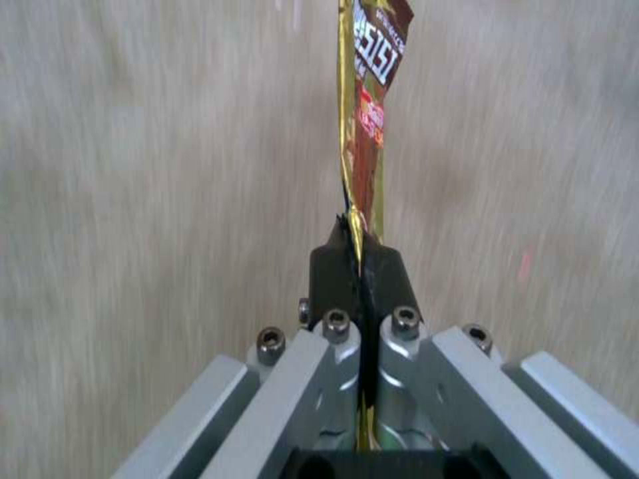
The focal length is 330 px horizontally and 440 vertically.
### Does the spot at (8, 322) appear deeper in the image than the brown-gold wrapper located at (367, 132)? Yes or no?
yes

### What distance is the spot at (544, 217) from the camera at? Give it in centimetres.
25.5 cm

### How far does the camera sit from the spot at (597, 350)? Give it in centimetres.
22.5 cm

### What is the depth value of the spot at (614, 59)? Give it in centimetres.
33.4 cm

